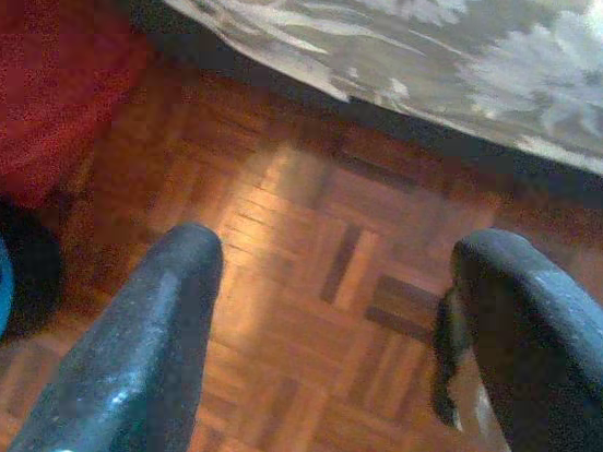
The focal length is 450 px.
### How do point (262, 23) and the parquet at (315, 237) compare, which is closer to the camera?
Point (262, 23)

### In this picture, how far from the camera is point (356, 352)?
65.0 cm

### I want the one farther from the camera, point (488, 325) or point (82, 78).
Point (82, 78)

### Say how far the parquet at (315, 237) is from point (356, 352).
18.1 cm

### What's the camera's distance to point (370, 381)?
64.7 cm

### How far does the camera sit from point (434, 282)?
64.5 cm

